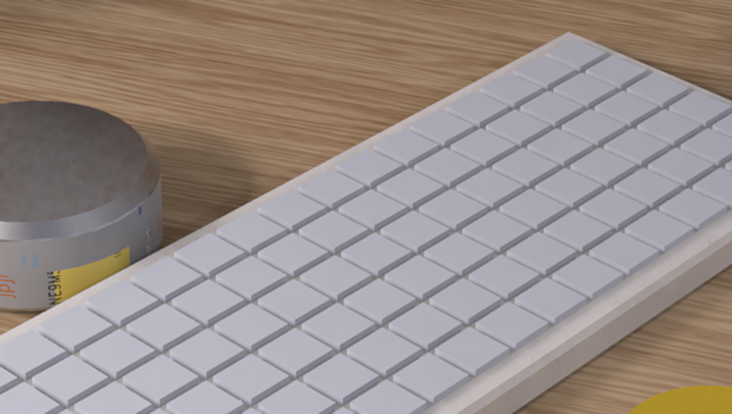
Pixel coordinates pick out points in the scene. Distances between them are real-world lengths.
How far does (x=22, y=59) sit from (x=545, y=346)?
27.4 cm

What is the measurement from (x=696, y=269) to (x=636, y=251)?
0.84 inches

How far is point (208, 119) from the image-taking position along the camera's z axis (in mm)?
863

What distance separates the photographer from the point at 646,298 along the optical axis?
750 mm

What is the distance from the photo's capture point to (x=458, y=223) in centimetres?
77.5

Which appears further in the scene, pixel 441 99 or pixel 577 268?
pixel 441 99

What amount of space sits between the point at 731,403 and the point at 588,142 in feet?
1.59

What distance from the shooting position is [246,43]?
0.91 m

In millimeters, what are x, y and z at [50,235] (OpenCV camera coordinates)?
(-99, 9, 737)

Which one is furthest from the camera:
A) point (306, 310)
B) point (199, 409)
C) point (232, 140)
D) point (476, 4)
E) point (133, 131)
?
point (476, 4)

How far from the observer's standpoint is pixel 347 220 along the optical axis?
775mm

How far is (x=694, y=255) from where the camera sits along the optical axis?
0.77m

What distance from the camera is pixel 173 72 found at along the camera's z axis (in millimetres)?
892

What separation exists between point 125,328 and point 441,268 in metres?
0.10

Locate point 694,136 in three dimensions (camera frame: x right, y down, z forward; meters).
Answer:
(0.115, -0.025, 0.826)

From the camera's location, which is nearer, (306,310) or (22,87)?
(306,310)

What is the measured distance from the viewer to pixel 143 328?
2.365ft

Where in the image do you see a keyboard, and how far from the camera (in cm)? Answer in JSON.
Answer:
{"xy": [416, 260], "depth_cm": 75.6}
